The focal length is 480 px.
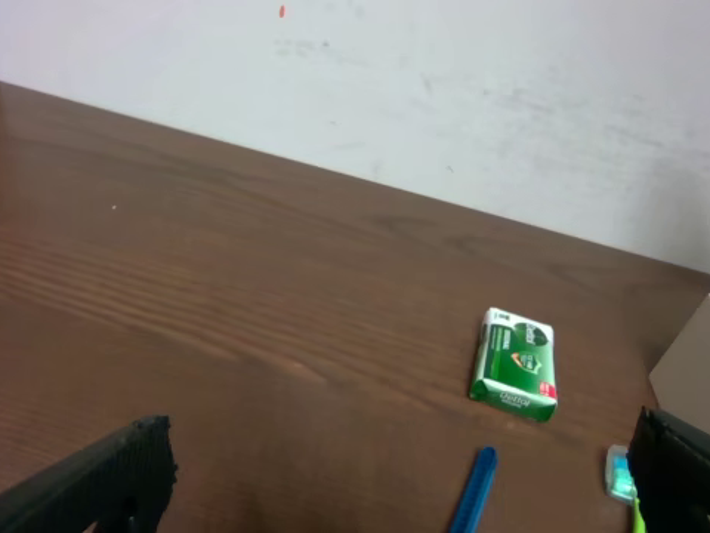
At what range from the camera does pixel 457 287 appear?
0.454 m

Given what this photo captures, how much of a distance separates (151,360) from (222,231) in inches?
6.58

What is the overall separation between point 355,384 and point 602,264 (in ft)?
1.256

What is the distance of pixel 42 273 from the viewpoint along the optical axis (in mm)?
364

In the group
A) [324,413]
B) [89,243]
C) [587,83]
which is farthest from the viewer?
[587,83]

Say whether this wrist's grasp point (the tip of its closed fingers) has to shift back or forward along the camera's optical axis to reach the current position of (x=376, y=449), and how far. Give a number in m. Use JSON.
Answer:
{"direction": "forward", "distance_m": 0.193}

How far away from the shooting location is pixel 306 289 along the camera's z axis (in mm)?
407

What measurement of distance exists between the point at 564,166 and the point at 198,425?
1.607 feet

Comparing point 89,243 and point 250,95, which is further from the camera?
point 250,95

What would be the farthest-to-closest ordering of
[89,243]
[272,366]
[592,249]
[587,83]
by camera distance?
[592,249]
[587,83]
[89,243]
[272,366]

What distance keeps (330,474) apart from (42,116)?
1.827 feet

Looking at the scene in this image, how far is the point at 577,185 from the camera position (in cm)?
57.2

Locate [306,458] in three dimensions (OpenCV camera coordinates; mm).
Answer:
(-27, 109, 276)

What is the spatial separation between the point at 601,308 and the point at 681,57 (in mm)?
282

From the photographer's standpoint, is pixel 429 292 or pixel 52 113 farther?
pixel 52 113

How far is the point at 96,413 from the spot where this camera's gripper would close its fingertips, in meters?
0.241

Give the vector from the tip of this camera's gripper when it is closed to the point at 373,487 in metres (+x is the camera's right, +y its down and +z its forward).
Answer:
(0.004, 0.090, 0.173)

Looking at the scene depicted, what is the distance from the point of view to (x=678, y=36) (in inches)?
18.51

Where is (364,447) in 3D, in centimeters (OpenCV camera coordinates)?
(0.6, 10.9, 28.8)

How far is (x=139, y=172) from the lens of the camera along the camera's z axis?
1.701ft

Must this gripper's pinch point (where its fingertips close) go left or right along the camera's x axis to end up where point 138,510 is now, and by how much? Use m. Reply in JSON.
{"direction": "left", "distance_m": 0.044}

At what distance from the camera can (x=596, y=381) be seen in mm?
378

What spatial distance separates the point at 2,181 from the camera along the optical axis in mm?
454

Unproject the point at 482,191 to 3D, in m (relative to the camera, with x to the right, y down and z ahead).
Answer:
(0.163, -0.095, 0.599)

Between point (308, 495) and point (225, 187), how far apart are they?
1.178 feet

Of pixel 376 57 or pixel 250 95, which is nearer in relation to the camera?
pixel 376 57

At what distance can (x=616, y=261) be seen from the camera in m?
0.571
